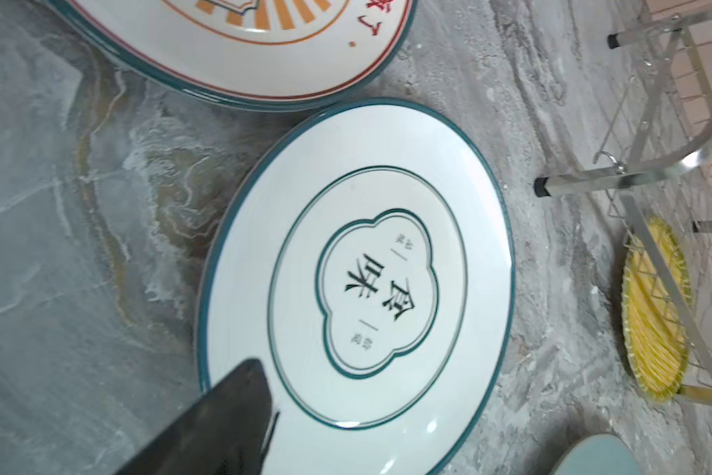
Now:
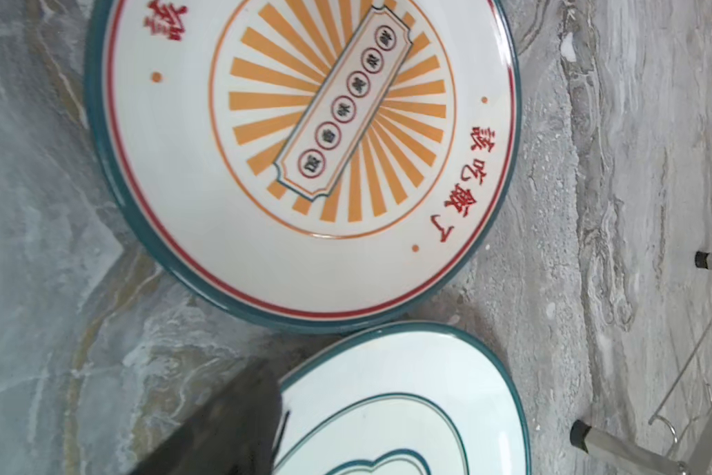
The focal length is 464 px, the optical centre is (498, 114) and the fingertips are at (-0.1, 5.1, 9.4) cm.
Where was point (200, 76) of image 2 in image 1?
out of view
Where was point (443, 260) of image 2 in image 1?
[380, 49]
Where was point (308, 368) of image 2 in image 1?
[290, 139]
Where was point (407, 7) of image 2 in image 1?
out of view
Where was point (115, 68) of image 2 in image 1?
out of view
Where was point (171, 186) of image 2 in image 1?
[105, 5]
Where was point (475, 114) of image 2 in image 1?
out of view
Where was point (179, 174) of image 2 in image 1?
out of view
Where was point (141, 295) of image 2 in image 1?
[115, 111]
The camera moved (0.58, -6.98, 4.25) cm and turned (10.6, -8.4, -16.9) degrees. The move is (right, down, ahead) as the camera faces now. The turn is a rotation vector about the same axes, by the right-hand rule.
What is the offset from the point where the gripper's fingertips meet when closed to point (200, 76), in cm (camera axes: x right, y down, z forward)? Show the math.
In image 1: out of view, so can't triangulate
Depth ≈ 18.7 cm
Right of the camera = (x - centre x) * depth / focal length = (200 - 498) * 18.7 / 464 = -12.0 cm
Down from the camera = (y - centre y) * depth / focal length = (76 - 114) * 18.7 / 464 = -1.5 cm
Offset = (right, down, depth) - fingertips = (-12.0, -1.5, 18.7) - (-0.1, 5.1, 9.4) = (-11.9, -6.6, 9.3) cm
Would closing now pinch that exact spot? no
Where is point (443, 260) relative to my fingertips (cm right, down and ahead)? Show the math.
In image 1: (380, 49)
Lens distortion: small, but non-square pixels can throw off triangulation
Depth ≈ 24.6 cm
Right of the camera ≈ -2.9 cm
Down from the camera ≈ 7.2 cm
Offset = (right, down, depth) - fingertips = (-2.9, 7.2, 24.6) - (-0.1, 5.1, 9.4) = (-2.8, 2.1, 15.2) cm
Would closing now pinch that exact spot? no
